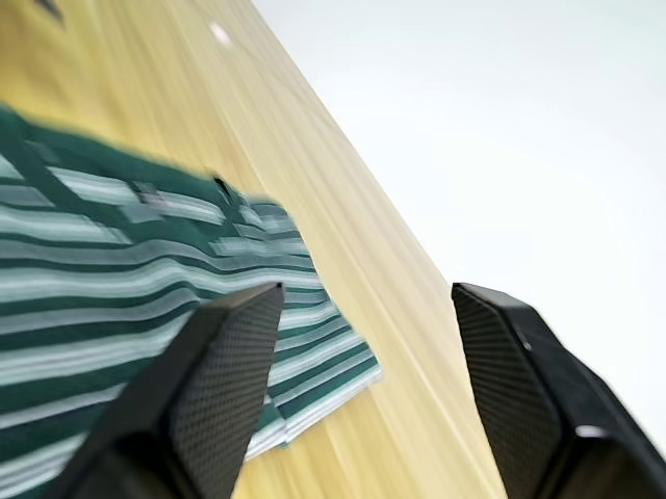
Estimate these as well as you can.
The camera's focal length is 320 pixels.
**Question:** What's the distance from my viewpoint to the shirt located at (114, 301)?
**Answer:** 173mm.

**Question:** Is the spot at (411, 239) farther from the camera than the spot at (282, 241)? (yes/no)
**Answer:** Yes.

**Question:** Distance of the spot at (308, 150) from the lens?
**Answer:** Looks like 533mm.

